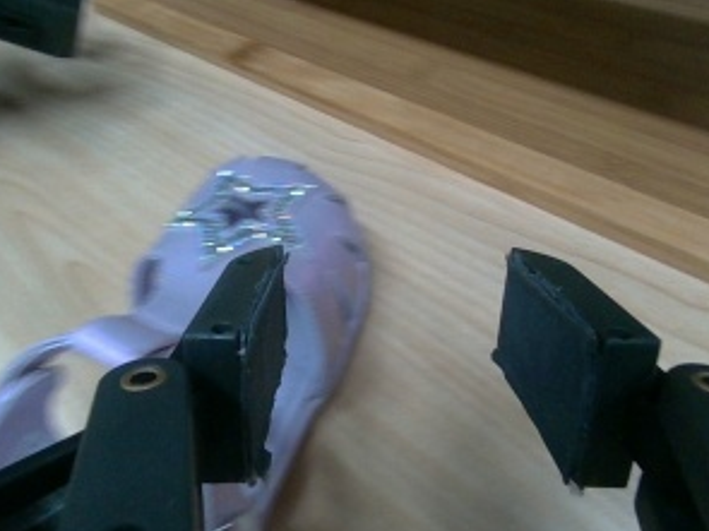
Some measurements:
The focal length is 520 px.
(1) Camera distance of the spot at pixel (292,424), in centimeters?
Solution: approximately 15.5 centimeters
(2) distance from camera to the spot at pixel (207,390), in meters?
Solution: approximately 0.073 meters
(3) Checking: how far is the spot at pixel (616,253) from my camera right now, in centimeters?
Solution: approximately 19.8 centimeters
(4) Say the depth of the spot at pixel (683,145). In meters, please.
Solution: approximately 0.224 meters
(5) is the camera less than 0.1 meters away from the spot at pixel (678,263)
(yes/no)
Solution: no
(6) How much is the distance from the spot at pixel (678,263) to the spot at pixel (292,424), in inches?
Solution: approximately 5.8 inches
